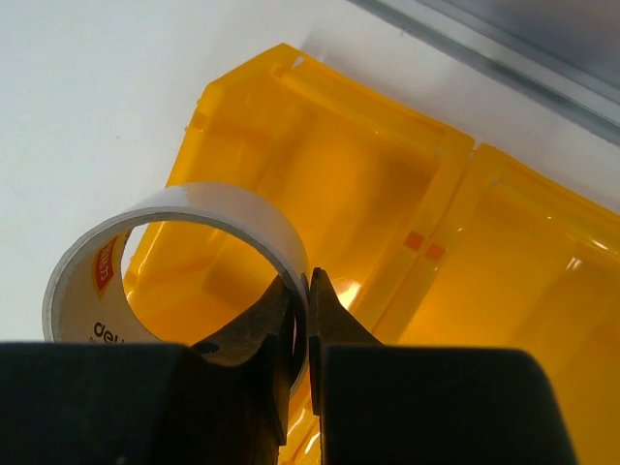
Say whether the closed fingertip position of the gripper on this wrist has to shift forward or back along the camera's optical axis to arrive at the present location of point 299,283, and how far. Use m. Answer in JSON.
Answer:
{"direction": "back", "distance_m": 0.034}

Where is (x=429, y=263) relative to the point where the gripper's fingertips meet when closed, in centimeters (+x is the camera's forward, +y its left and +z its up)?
(0.9, -5.2, 0.5)

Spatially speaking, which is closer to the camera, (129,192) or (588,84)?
(588,84)

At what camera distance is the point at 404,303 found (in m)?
0.162

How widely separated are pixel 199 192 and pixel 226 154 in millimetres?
73

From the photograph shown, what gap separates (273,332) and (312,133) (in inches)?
6.72

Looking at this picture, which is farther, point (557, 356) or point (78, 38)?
point (78, 38)

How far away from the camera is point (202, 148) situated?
183mm

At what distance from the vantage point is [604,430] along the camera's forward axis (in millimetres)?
212

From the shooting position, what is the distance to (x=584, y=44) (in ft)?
0.663

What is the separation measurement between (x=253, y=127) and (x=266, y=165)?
0.034 m

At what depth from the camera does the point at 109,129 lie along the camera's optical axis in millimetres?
274

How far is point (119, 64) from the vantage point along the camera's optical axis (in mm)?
268

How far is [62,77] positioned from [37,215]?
0.358 ft

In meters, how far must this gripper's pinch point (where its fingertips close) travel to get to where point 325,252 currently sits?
0.092

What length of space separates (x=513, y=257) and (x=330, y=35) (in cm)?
17.0

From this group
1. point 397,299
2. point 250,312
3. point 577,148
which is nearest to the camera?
point 250,312

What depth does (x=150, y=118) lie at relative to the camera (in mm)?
266

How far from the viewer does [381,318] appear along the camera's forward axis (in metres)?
0.164

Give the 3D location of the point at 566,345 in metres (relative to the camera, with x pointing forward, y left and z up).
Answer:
(0.213, -0.140, -0.066)

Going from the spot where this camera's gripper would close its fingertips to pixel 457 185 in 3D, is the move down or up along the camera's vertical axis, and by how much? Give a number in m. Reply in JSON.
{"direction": "up", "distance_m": 0.038}

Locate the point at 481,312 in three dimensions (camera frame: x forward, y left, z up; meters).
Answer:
(0.222, -0.096, -0.049)

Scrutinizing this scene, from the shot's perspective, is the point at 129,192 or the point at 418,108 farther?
the point at 129,192

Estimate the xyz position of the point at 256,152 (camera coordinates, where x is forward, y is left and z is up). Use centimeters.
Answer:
(22.1, 3.6, 4.5)

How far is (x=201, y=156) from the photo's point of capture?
0.185m

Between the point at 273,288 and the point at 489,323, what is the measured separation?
0.518ft

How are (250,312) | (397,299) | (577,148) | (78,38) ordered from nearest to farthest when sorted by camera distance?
1. (250,312)
2. (397,299)
3. (577,148)
4. (78,38)
